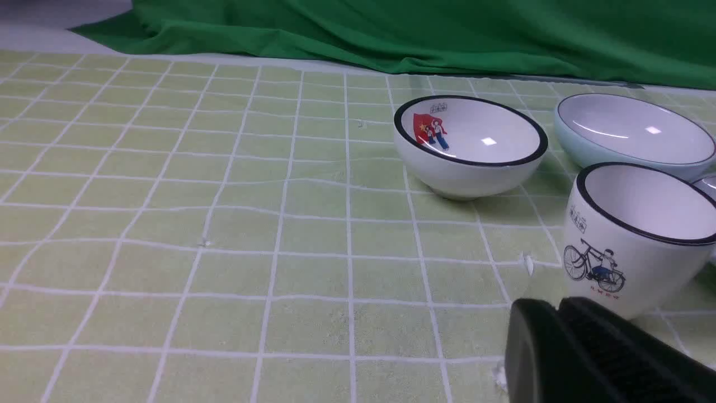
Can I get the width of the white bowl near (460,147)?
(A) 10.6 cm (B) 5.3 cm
(A)

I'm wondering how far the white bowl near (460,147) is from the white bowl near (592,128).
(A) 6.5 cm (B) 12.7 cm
(B)

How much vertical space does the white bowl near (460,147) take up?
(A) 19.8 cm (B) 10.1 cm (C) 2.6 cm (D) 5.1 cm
(D)

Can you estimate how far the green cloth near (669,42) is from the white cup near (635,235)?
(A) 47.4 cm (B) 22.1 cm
(A)

